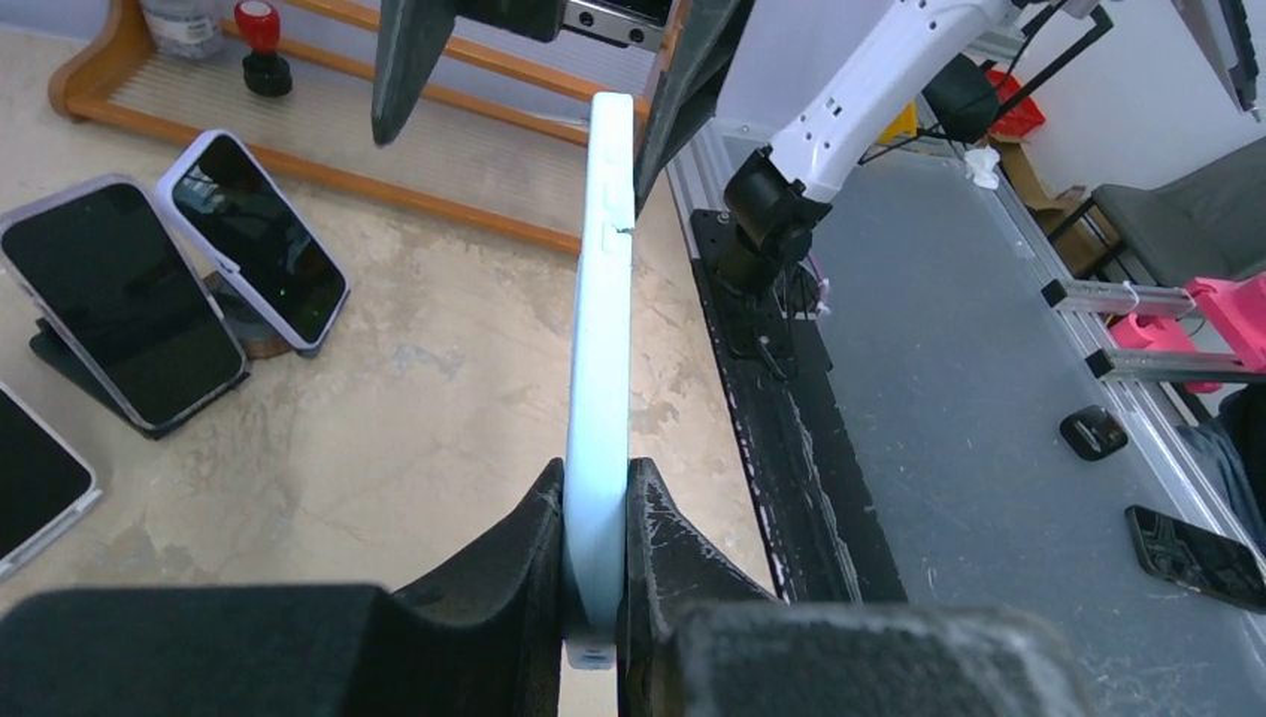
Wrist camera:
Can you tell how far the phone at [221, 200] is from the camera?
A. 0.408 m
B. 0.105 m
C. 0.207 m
A.
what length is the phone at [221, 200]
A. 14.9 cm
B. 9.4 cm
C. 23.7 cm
A.
